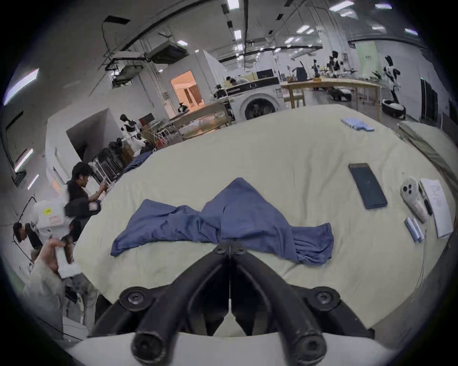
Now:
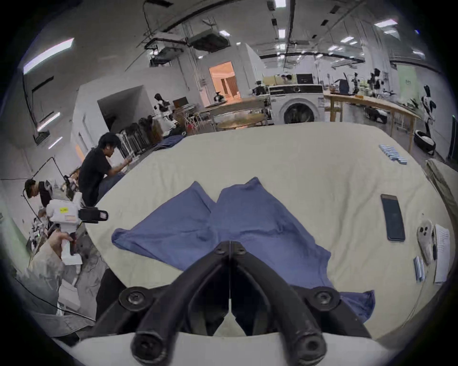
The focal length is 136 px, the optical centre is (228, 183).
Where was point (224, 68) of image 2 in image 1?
[185, 78]
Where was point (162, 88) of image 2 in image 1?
[127, 108]
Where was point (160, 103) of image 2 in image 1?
[126, 123]
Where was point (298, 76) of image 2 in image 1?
[258, 73]
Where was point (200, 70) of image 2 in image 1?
[162, 84]
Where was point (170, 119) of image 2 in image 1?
[139, 137]
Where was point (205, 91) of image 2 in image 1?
[169, 104]
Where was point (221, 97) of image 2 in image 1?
[185, 107]
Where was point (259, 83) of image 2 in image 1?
[219, 87]
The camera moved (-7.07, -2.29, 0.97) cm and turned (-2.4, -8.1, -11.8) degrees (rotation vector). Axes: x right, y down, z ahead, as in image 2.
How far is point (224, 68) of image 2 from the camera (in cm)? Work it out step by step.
In image 1: (185, 78)
Lens distortion: too large to triangulate
Estimated depth ≈ 482.1 cm
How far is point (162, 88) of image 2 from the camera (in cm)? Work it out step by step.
In image 1: (127, 108)
Lens distortion: too large to triangulate
Estimated depth ≈ 420.3 cm
